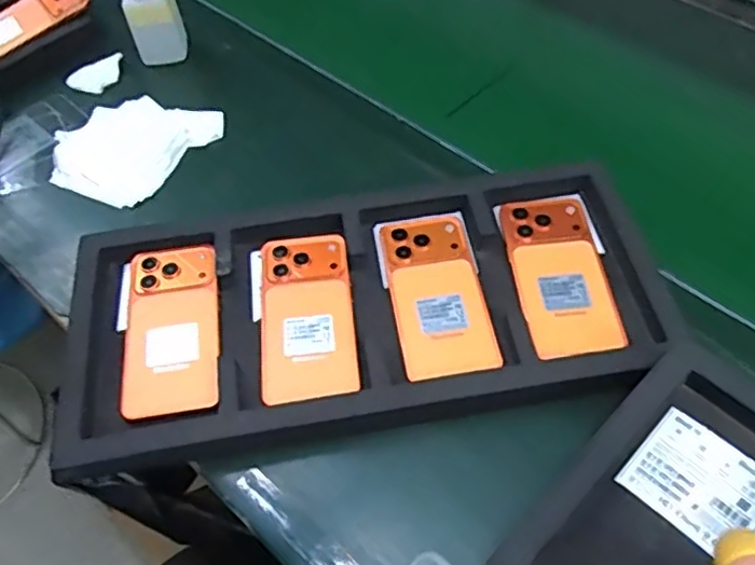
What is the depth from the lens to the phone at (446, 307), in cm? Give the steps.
Edges: (417, 218), (456, 374)
Physical span parallel to the image plane ≈ 13.6 cm
Apparent span = √((456 − 417)² + (374 − 218)²) = 161 px
Focal length ≈ 670 px
Depth = focal length × physical span / apparent span = 670 × 13.6 / 161 = 56.6 cm
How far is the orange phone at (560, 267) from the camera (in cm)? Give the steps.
Edges: (537, 199), (582, 355)
Physical span parallel to the image plane ≈ 13.7 cm
Apparent span = √((582 − 537)² + (355 − 199)²) = 162 px
Depth = focal length × physical span / apparent span = 670 × 13.7 / 162 = 56.7 cm
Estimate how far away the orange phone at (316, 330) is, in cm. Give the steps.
Edges: (295, 237), (312, 399)
Physical span parallel to the image plane ≈ 13.4 cm
Apparent span = √((312 − 295)² + (399 − 237)²) = 163 px
Depth = focal length × physical span / apparent span = 670 × 13.4 / 163 = 55.1 cm
